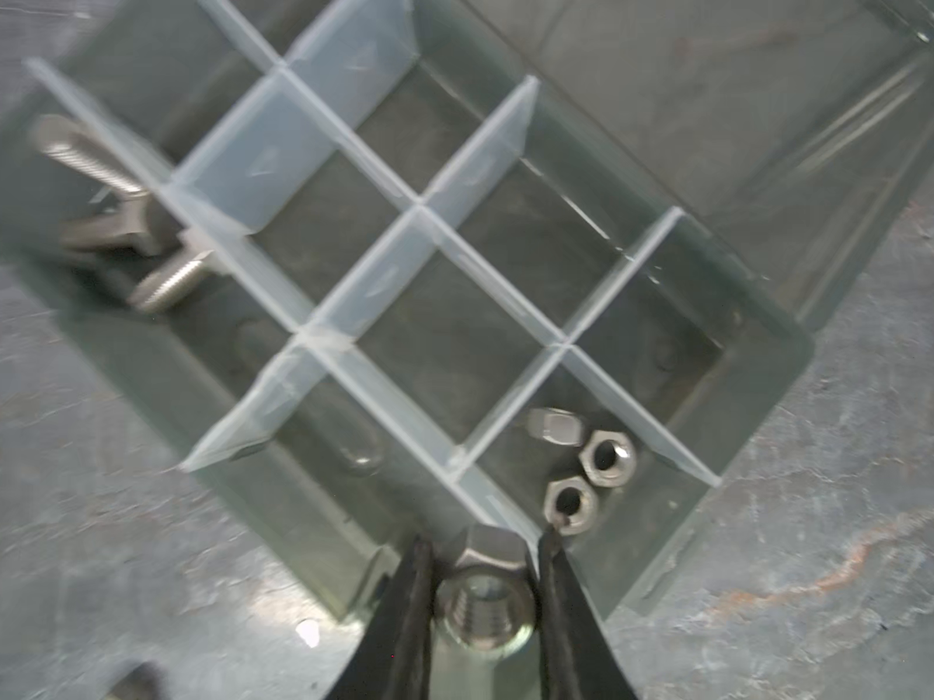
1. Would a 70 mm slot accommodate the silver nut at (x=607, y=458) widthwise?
yep
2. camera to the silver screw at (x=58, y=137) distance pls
157 mm
